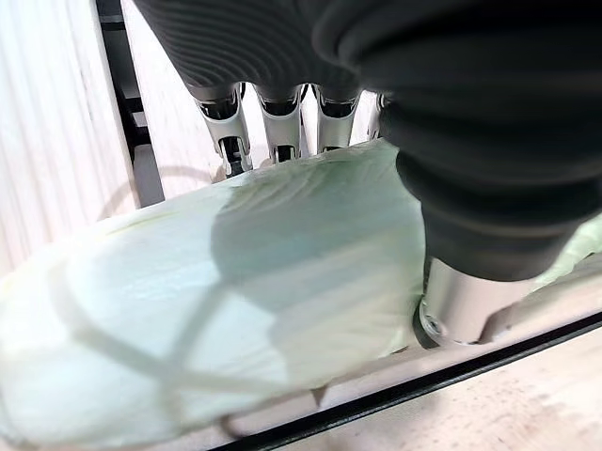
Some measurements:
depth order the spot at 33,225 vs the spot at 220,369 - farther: spot at 33,225
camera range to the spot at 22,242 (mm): 138
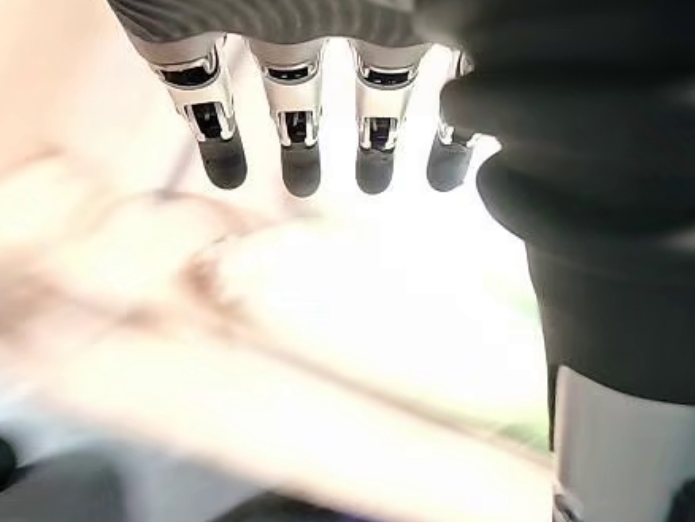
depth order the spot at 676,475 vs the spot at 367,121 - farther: spot at 367,121
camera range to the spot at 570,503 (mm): 75
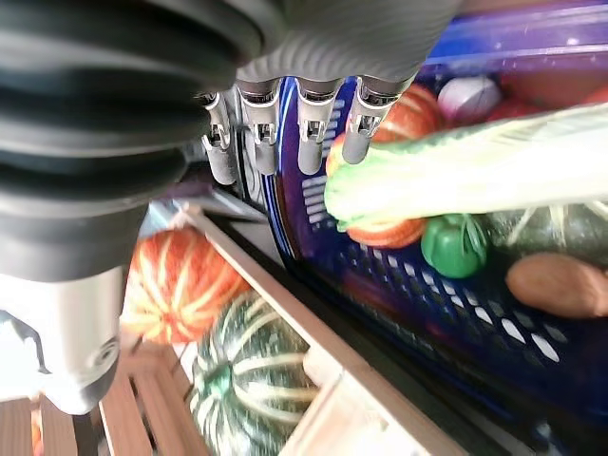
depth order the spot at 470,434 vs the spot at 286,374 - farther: spot at 286,374
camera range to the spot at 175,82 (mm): 50
